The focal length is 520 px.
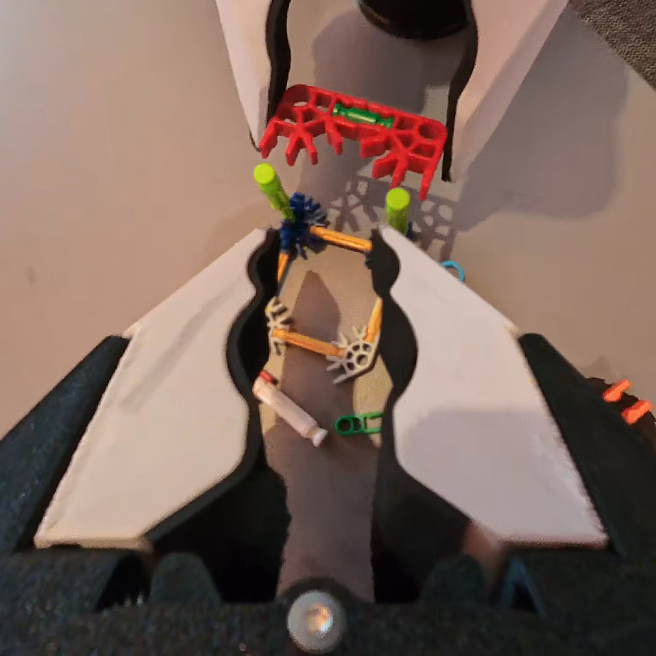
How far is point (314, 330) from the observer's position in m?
0.178

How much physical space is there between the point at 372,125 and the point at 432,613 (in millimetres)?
118

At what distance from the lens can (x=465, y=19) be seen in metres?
0.190

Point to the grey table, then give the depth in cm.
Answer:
(10, 136), 21.3 cm

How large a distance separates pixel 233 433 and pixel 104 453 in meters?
0.018

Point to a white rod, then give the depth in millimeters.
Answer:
(289, 408), 168 millimeters

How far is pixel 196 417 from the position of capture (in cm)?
8.0

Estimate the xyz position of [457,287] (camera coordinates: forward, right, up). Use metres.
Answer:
(0.106, 0.026, 0.009)

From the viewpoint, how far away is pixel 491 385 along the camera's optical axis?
0.085 m

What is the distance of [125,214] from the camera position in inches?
7.77

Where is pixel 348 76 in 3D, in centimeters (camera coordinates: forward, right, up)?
(19.7, 0.8, 10.0)

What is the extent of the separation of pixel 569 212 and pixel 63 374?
18.5cm

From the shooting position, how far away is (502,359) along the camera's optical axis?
90 mm

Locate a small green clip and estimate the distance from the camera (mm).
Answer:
(358, 423), 169 mm

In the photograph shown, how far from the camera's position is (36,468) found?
0.237 ft

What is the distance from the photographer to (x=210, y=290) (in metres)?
0.106
